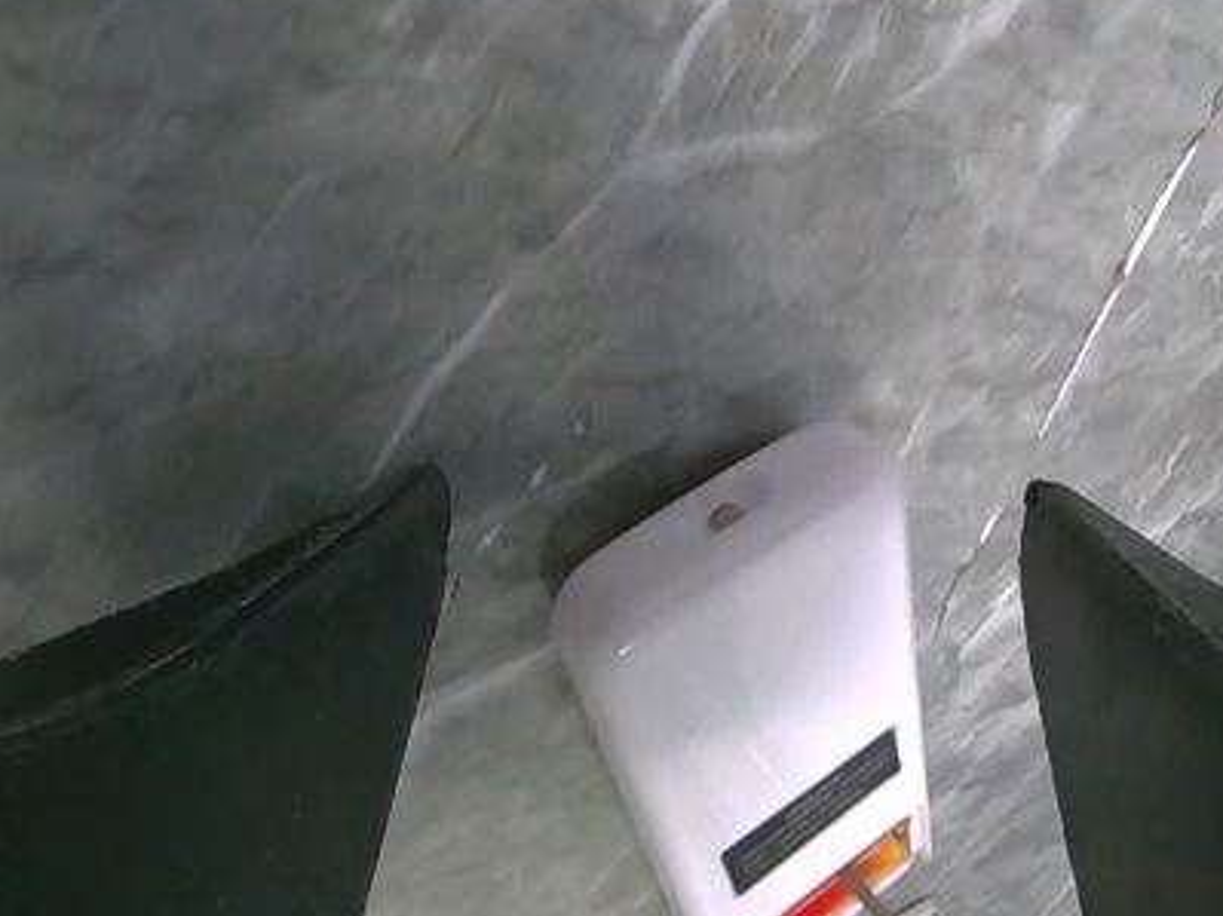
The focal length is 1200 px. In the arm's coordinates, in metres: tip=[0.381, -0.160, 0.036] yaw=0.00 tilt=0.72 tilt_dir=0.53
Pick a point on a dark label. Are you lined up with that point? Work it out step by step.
Dark label: pixel (813, 813)
Where the gripper would land if it went straight down: (629, 414)
Offset right in the picture ≈ 0.021 m
Offset up in the picture ≈ -0.083 m
Picture right, in the arm's axes = (cos(yaw), sin(yaw)) = (cos(0.00), sin(0.00)) = (1.000, 0.000)
Picture up, in the arm's axes = (-sin(yaw), cos(yaw)) = (0.000, 1.000)
Move = offset right × picture right + offset up × picture up = 0.021 × (1.000, 0.000) + (-0.083) × (0.000, 1.000) = (0.021, -0.083) m
New position = tip + move = (0.381, -0.160) + (0.021, -0.083) = (0.402, -0.243) m
Length of the move = √(0.021² + (-0.083)²) = 0.086 m
Lined up (within 0.02 m)? 0.086 ≥ 0.02, so no
